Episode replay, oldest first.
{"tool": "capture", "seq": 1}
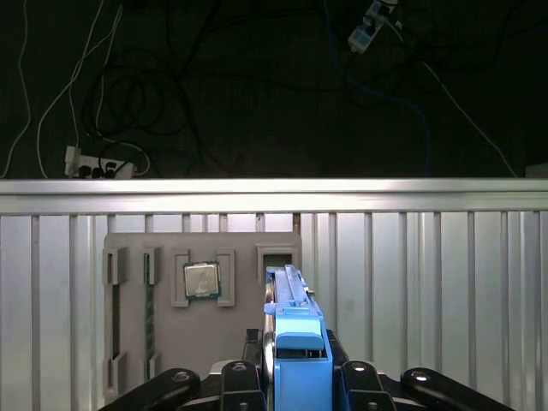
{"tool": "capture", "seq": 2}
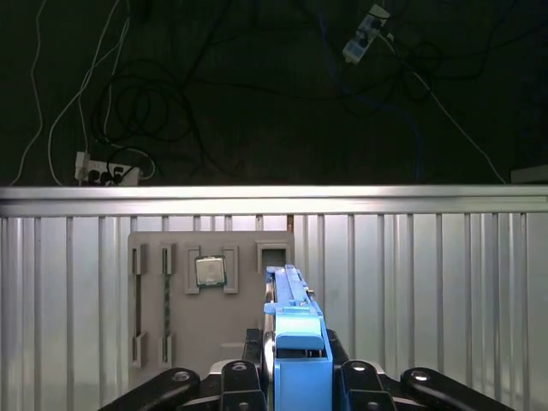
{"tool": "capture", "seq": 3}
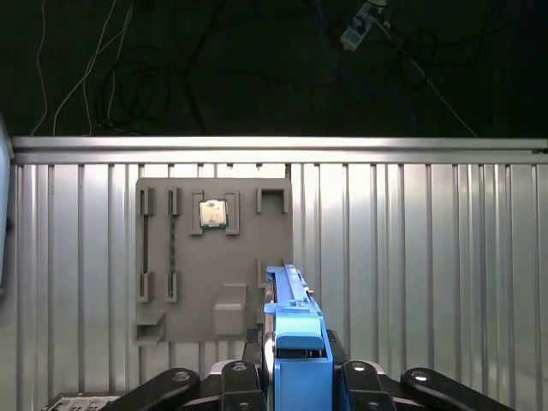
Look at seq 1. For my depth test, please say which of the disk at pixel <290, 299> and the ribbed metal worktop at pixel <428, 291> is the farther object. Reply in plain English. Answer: Farther: the ribbed metal worktop
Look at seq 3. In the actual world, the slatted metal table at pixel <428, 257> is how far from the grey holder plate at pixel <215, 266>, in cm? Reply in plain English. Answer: Looks like 29.8 centimeters.
